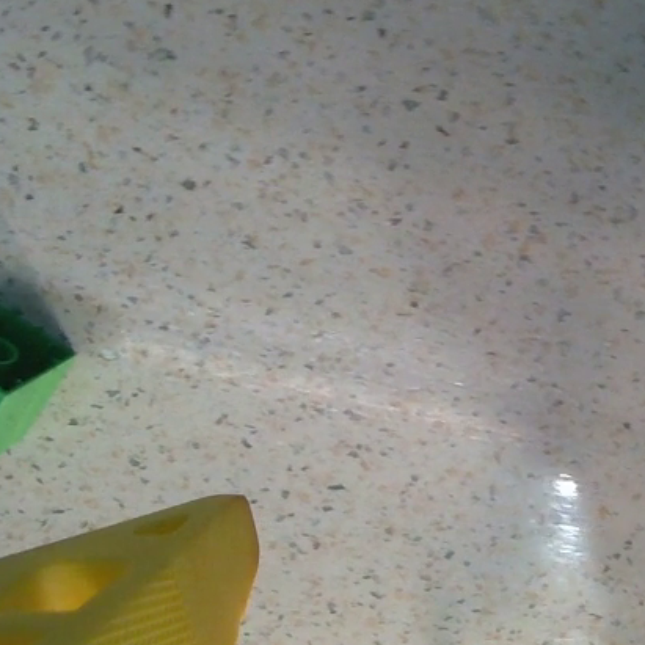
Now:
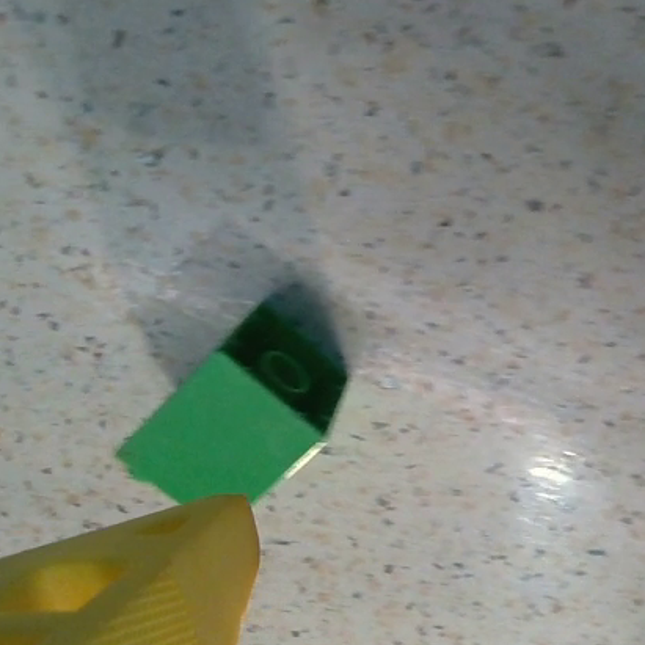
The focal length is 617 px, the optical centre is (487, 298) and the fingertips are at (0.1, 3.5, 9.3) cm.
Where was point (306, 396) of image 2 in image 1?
[12, 366]
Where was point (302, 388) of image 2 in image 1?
[8, 360]
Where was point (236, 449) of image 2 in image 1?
out of view
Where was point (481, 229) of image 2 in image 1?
[149, 211]
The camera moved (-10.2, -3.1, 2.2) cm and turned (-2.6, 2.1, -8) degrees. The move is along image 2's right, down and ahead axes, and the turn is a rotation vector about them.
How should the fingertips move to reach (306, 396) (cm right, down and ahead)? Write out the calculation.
Same point in image 1: (12, 366)
Lens distortion: small
With the camera's turn undone = (12, 366) rotated by (2.6, -2.1, 8) degrees = (-27, 269)
Parallax in x = -27 − 306 = -333 px
Pixels from centre = -27 − 487 = -514 px
Depth = (focal length × move right − pixels from centre × move ahead) / parallax = (617 × (-10.2) − (-514) × 2.2) / (-333) = (-6293.4 − (-1130.8)) / (-333) = -5162.6 / (-333) = 15.5 cm
Right of the camera = (x − centre x) × depth / focal length = (306 − 487) × 15.5 / 617 = -4.5 cm
Down from the camera = (y − centre y) × depth / focal length = (396 − 298) × 15.5 / 617 = 2.5 cm
From the fingertips = (right, down, depth) − fingertips = (-4.5, 2.5, 15.5) − (0.1, 3.5, 9.3) = (-4.6, -1.0, 6.2) cm
Between the fingers? no
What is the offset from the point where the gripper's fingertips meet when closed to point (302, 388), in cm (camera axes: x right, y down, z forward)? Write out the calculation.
Same point in image 1: (8, 360)
Lens distortion: small
With the camera's turn undone = (8, 360) rotated by (2.6, -2.1, 8) degrees = (-31, 263)
Parallax in x = -31 − 302 = -333 px
Pixels from centre = -31 − 487 = -518 px
Depth = (focal length × move right − pixels from centre × move ahead) / parallax = (617 × (-10.2) − (-518) × 2.2) / (-333) = (-6293.4 − (-1139.6)) / (-333) = -5153.8 / (-333) = 15.5 cm
Right of the camera = (x − centre x) × depth / focal length = (302 − 487) × 15.5 / 617 = -4.6 cm
Down from the camera = (y − centre y) × depth / focal length = (388 − 298) × 15.5 / 617 = 2.3 cm
From the fingertips = (right, down, depth) − fingertips = (-4.6, 2.3, 15.5) − (0.1, 3.5, 9.3) = (-4.7, -1.2, 6.2) cm
Between the fingers? no
